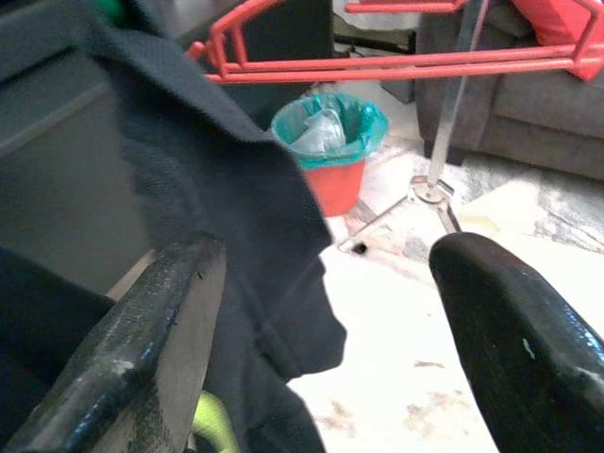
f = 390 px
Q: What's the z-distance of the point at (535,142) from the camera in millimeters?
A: 968 millimeters
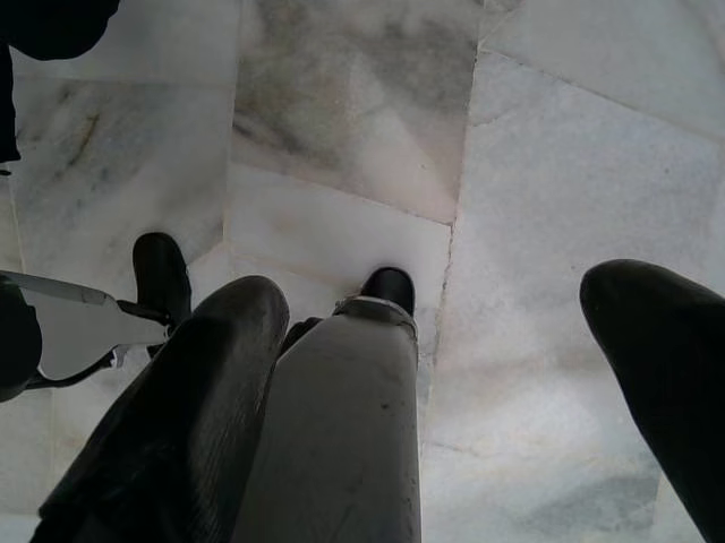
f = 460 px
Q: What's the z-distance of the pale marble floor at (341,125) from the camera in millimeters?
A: 586 millimeters
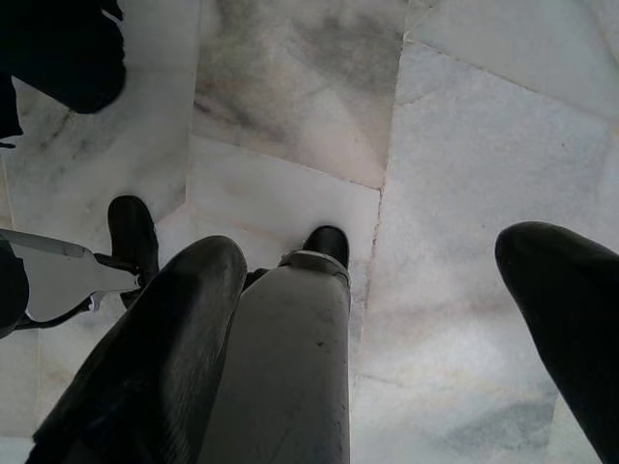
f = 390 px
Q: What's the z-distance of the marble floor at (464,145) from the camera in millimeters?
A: 572 millimeters
